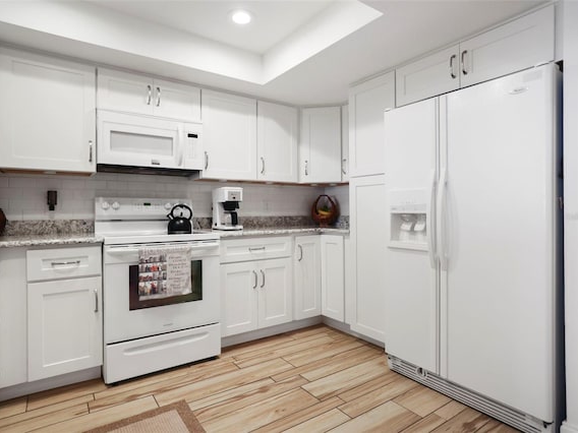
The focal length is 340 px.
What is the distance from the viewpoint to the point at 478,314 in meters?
1.90

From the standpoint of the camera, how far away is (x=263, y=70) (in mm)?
2943

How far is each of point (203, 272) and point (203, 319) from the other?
0.35 meters

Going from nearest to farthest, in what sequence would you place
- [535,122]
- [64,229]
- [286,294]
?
[535,122] < [64,229] < [286,294]

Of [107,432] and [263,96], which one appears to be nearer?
[107,432]

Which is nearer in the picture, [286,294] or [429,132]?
[429,132]

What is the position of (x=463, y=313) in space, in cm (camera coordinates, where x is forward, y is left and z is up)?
(197, -98, -55)

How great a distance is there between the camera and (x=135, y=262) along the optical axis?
2269 mm

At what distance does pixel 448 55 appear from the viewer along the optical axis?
88.7 inches

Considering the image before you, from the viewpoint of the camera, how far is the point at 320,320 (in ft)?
11.3

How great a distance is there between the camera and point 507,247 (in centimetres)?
180

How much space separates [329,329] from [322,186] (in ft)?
5.24

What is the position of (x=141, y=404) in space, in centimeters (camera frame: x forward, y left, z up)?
(197, 86, -110)

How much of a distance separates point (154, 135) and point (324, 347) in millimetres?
2185

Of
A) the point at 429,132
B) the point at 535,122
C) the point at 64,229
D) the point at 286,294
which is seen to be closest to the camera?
the point at 535,122

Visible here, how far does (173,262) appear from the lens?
2339 millimetres

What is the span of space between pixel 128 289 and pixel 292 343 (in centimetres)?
143

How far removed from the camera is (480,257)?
1896 mm

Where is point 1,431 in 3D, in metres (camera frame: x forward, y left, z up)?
(1.70, 1.48, -1.11)

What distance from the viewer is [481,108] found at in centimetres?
188

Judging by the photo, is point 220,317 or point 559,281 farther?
point 220,317

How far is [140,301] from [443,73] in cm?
252

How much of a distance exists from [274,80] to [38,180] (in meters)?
2.00
